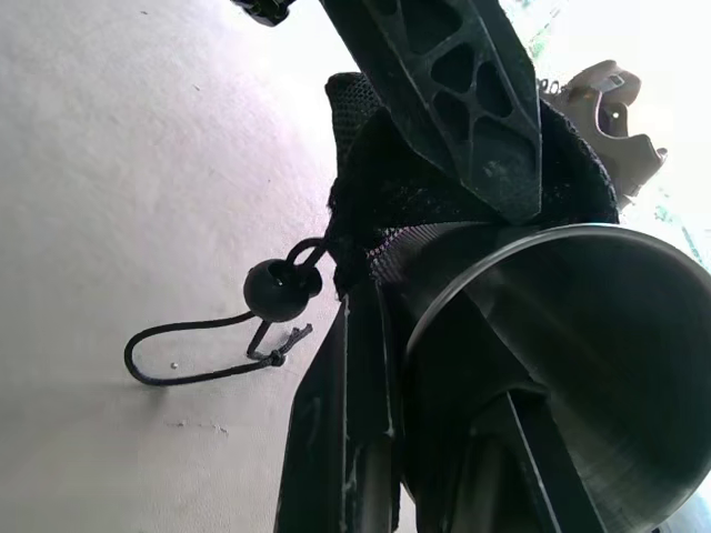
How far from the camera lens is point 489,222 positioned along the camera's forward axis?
0.255ft

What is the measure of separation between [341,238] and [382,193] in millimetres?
17

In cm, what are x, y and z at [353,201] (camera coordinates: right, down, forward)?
(0.1, -1.4, 9.5)

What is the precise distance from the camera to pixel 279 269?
0.118m

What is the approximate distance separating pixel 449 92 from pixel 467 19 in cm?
1.2

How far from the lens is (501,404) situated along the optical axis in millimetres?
56

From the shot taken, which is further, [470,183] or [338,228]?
[338,228]

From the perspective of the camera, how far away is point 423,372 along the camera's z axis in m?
0.064

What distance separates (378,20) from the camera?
68mm

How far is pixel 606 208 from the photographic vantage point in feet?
0.258

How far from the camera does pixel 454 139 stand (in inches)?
2.75

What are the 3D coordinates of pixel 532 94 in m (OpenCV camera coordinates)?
(0.030, -0.028, 0.072)

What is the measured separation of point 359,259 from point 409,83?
3.8 cm

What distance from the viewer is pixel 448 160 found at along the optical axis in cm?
7.0

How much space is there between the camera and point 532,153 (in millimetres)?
72

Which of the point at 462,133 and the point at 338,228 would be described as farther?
the point at 338,228

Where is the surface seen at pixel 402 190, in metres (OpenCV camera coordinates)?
(0.010, -0.015, 0.085)
